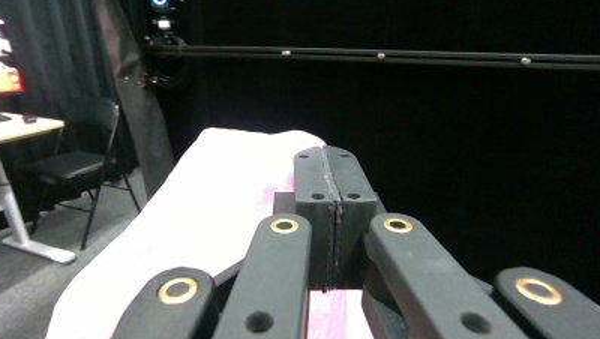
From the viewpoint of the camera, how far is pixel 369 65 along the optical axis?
44.70 inches

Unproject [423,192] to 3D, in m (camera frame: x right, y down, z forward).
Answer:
(0.469, 0.088, 1.239)

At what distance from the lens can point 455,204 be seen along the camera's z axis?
47.83 inches

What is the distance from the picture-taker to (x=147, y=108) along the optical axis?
1.489 metres

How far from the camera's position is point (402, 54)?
1041mm

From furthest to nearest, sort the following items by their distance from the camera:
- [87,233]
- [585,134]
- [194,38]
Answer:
[87,233]
[194,38]
[585,134]

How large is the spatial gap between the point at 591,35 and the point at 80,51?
2.737 metres

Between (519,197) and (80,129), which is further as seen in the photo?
(80,129)

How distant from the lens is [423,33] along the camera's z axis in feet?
3.505

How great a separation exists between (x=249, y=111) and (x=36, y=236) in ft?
5.338

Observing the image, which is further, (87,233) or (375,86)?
(87,233)

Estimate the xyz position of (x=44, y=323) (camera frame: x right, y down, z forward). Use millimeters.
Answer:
(-1085, 652, 1352)

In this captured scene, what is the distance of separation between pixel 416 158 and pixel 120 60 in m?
1.298

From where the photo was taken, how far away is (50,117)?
6.823 feet

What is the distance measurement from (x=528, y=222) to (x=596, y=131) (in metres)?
0.356

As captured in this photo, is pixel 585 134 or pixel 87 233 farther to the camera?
pixel 87 233

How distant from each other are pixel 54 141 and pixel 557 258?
2.800 m

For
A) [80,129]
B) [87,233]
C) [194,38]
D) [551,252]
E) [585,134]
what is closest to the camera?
[585,134]

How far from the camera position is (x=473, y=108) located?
3.543ft

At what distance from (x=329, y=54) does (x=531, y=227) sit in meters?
0.943

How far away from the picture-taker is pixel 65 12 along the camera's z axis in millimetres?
2115

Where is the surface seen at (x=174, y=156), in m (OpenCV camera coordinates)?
(-0.635, -0.065, 1.642)

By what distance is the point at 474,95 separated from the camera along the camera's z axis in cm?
106.4
